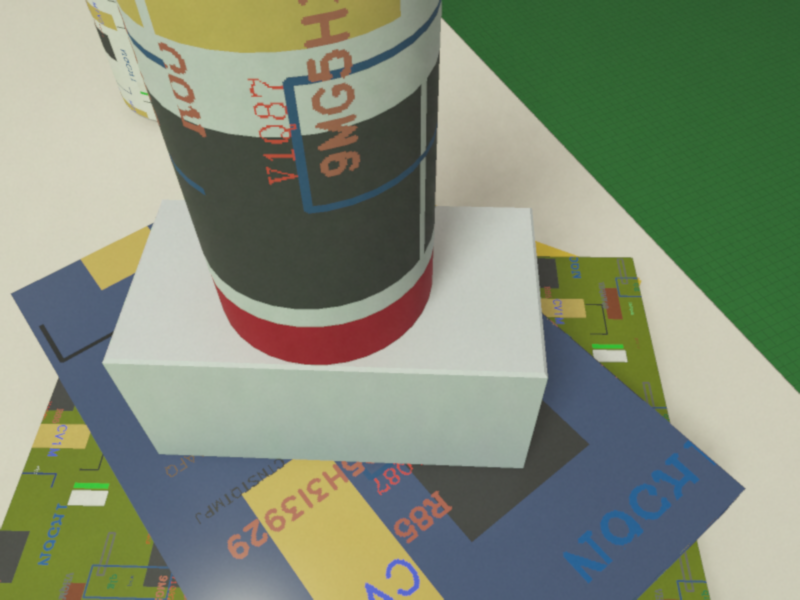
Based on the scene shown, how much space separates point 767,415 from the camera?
25.4 cm

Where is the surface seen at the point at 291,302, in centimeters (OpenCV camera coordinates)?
(-2.2, 0.1, 14.4)

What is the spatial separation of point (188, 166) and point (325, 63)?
0.118ft

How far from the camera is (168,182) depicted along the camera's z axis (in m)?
0.335

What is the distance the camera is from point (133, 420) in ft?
0.685

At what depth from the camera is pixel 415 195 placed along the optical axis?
0.137 m

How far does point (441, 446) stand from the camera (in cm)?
18.9

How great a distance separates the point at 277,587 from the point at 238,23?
13.7cm

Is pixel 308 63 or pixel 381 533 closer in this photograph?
pixel 308 63

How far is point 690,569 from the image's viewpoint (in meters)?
0.198

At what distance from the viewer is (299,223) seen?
0.414 feet

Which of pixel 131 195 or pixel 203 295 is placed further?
pixel 131 195

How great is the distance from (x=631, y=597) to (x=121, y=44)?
30.2 cm

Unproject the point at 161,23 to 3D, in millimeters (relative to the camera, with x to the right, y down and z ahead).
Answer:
(-33, -39, 100)

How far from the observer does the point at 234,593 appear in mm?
178

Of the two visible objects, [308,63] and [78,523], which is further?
[78,523]

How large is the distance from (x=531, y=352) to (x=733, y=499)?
0.077 m
